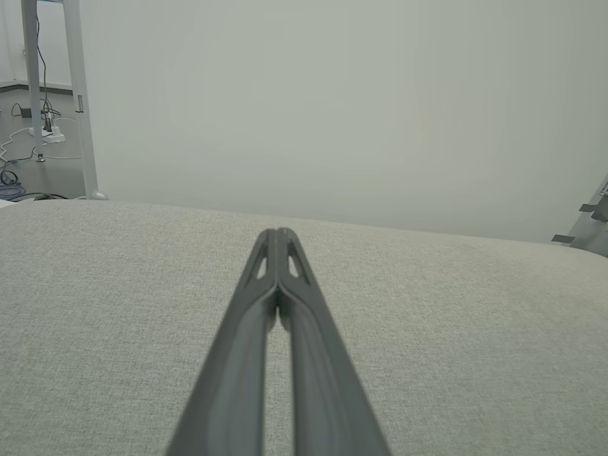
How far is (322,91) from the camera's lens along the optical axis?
0.596 m

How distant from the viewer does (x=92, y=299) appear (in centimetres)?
25.5

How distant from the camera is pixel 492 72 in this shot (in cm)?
61.4

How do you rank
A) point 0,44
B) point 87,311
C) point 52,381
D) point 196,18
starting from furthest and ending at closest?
point 0,44 > point 196,18 > point 87,311 > point 52,381

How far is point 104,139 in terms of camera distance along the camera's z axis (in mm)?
595

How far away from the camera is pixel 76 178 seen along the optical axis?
1215 mm

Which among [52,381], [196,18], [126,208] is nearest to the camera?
[52,381]

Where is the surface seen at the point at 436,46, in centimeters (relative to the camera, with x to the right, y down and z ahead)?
(24.2, -33.3, 57.8)

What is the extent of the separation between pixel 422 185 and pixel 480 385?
0.522m

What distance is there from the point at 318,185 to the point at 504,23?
445mm

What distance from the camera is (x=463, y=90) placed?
2.054 ft

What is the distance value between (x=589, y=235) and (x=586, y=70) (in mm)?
422

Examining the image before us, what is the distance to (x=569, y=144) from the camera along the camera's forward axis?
715mm

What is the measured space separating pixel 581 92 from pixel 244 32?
0.680 meters

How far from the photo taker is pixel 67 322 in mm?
230

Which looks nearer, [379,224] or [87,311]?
[87,311]

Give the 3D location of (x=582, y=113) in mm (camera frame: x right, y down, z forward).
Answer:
(577, -238, 681)

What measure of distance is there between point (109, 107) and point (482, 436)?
0.728 m

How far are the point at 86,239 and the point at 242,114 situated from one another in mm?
387

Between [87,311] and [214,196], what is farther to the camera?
[214,196]

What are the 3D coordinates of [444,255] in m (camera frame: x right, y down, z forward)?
(0.195, 0.038, 0.461)

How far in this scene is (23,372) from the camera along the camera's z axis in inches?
7.51
